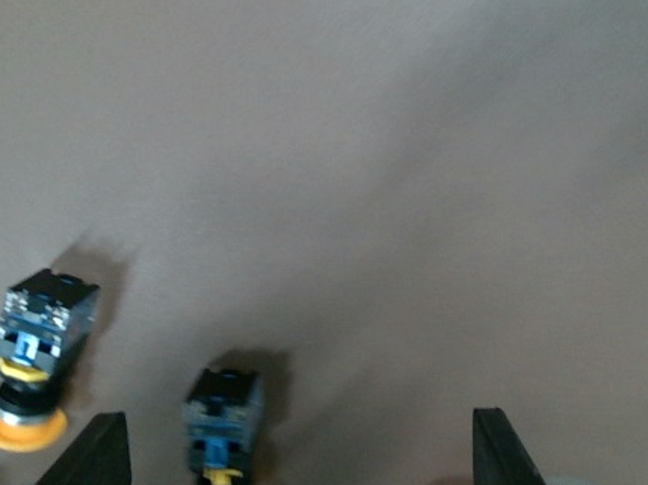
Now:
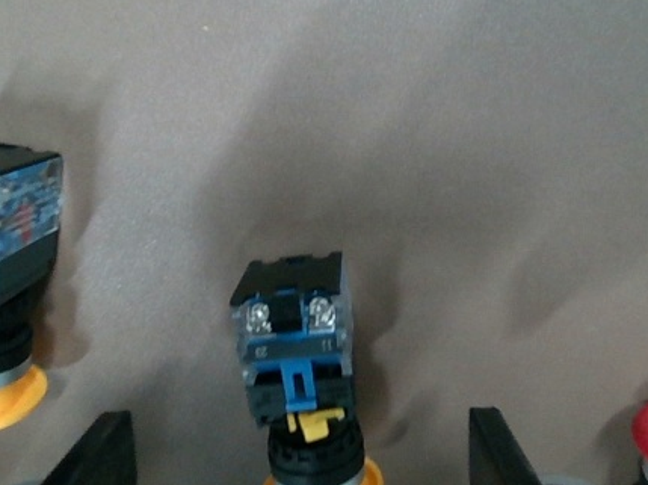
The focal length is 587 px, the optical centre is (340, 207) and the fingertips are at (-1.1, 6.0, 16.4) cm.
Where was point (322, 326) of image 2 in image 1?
[234, 422]
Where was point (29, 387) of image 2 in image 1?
[54, 422]
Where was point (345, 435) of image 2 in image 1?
out of view
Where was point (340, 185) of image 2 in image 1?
[267, 330]
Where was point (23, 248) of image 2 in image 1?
[72, 346]
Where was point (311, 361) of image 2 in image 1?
[227, 440]
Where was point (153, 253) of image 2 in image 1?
[145, 351]
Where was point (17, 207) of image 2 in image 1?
[73, 324]
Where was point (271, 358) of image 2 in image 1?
[202, 435]
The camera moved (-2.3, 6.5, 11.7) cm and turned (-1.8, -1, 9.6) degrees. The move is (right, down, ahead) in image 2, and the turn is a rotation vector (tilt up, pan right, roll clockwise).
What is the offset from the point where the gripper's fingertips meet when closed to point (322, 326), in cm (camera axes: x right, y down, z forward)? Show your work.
Same point in image 1: (234, 422)
Lens distortion: small
Corrected for the turn = (234, 422) rotated by (1.8, 1, -9.6) degrees = (281, 414)
Shift in y = 414 − 326 = 88 px
Pixels from centre = 414 − 207 = 207 px
Depth = (focal length × move down − pixels from centre × move ahead) / shift = (587 × 6.5 − 207 × 11.7) / 88 = (3815.5 − 2421.9) / 88 = 1393.6 / 88 = 15.8 cm
Right of the camera = (x − centre x) × depth / focal length = (322 − 340) × 15.8 / 587 = -0.5 cm
Down from the camera = (y − centre y) × depth / focal length = (326 − 207) × 15.8 / 587 = 3.2 cm
Offset = (right, down, depth) − fingertips = (-0.5, 3.2, 15.8) − (-1.1, 6.0, 16.4) = (0.6, -2.8, -0.6) cm
Would the fingertips close on that exact spot? no
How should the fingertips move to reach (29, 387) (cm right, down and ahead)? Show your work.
Same point in image 1: (54, 422)
Lens distortion: small
Corrected for the turn = (54, 422) rotated by (1.8, 1, -9.6) degrees = (107, 443)
Shift in x = 107 − 29 = 78 px
Pixels from centre = 107 − 340 = -233 px
Depth = (focal length × move right − pixels from centre × move ahead) / shift = (587 × (-2.3) − (-233) × 11.7) / 78 = (-1350.1 − (-2726.1)) / 78 = 1376 / 78 = 17.6 cm
Right of the camera = (x − centre x) × depth / focal length = (29 − 340) × 17.6 / 587 = -9.3 cm
Down from the camera = (y − centre y) × depth / focal length = (387 − 207) × 17.6 / 587 = 5.4 cm
Offset = (right, down, depth) − fingertips = (-9.3, 5.4, 17.6) − (-1.1, 6.0, 16.4) = (-8.2, -0.6, 1.2) cm
Would the fingertips close on that exact spot? no
